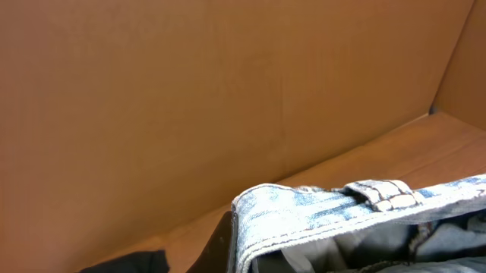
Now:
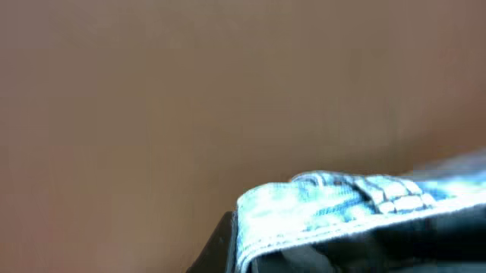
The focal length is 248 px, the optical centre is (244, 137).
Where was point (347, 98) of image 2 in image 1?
[247, 87]
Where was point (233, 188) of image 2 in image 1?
[162, 158]
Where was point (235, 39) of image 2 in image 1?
[165, 38]
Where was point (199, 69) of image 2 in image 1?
[136, 57]
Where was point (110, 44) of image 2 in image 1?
[63, 31]
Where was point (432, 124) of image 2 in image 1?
[306, 110]
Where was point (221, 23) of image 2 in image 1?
[155, 26]
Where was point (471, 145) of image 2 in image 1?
[332, 126]
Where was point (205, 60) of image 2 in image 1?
[142, 51]
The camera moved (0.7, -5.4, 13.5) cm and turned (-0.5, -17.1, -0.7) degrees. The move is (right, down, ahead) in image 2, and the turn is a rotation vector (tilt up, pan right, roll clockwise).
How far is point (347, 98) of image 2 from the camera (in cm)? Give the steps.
In image 1: (247, 87)
Lens distortion: small
Corrected for the turn = (247, 87) rotated by (0.5, 17.1, 0.7) degrees = (324, 83)
Disparity in x = 324 − 347 = -23 px
Pixels from centre = 324 − 244 = 80 px
Depth = (focal length × move right − pixels from centre × move ahead) / disparity = (248 × 0.7 − 80 × 13.5) / (-23) = (173.6 − 1080) / (-23) = -906.4 / (-23) = 39.4 cm
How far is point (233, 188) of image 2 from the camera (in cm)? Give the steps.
In image 1: (162, 158)
Lens distortion: small
Corrected for the turn = (162, 158) rotated by (0.5, 17.1, 0.7) degrees = (239, 154)
Disparity in y = 154 − 188 = -34 px
Pixels from centre = 154 − 137 = 17 px
Depth = (focal length × move down − pixels from centre × move ahead) / disparity = (248 × (-5.4) − 17 × 13.5) / (-34) = (-1339.2 − 229.5) / (-34) = -1568.7 / (-34) = 46.1 cm
